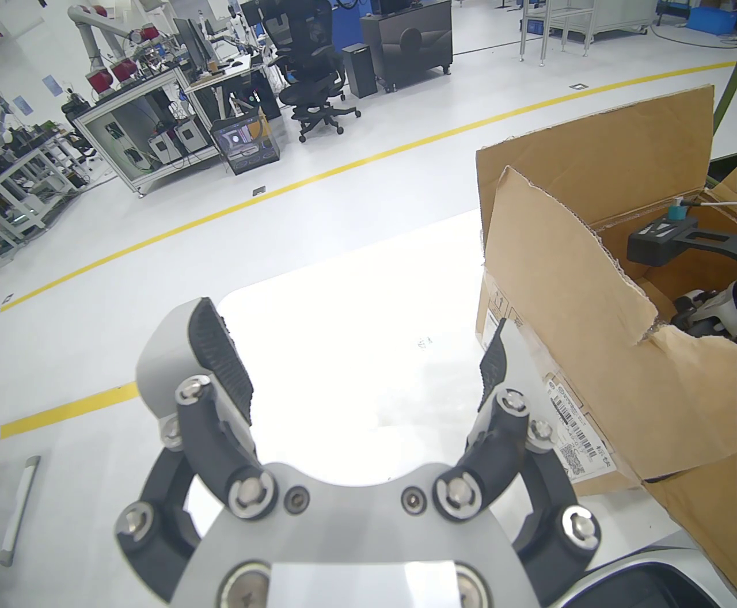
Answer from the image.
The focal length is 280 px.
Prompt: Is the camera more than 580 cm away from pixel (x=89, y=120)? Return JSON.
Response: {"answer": false}

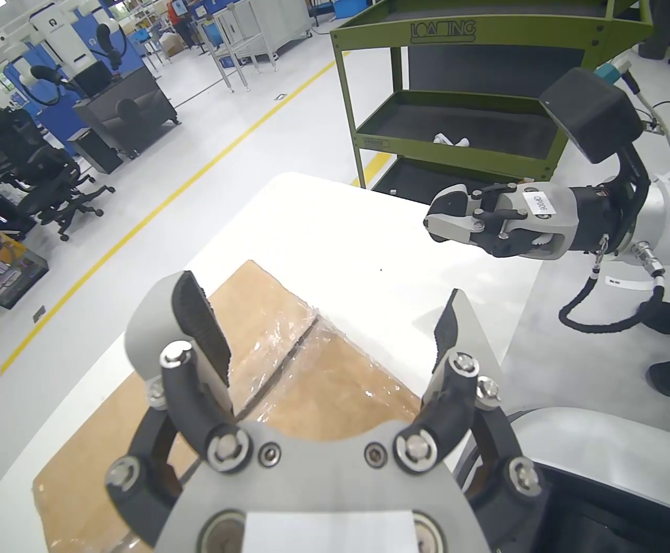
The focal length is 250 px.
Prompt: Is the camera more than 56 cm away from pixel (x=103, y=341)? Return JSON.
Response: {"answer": true}

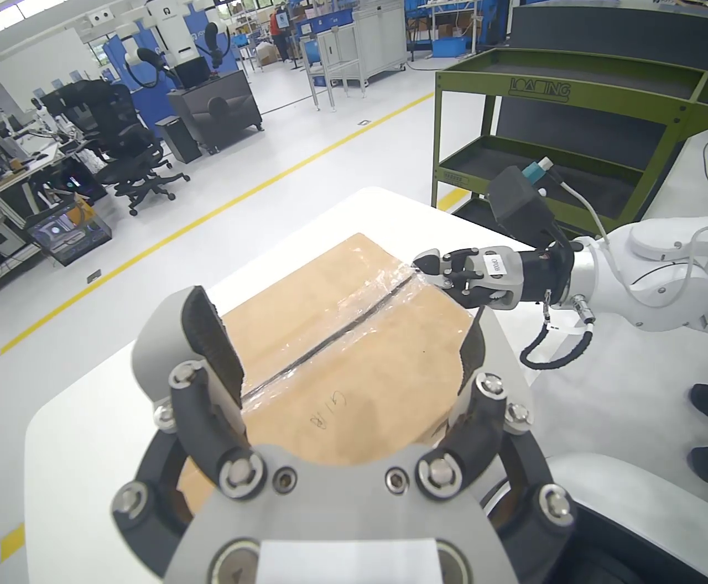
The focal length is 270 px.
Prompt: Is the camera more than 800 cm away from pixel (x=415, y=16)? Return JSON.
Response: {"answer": false}

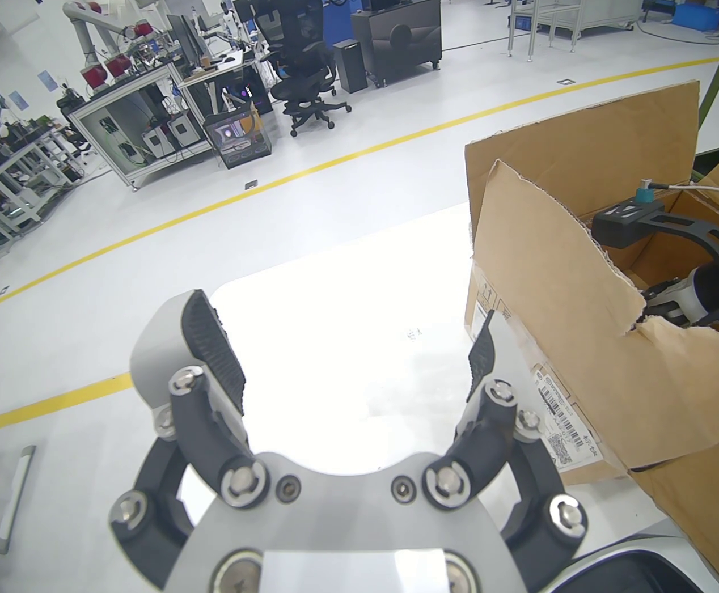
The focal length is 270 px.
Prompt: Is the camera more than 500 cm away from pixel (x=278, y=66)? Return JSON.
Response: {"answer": false}

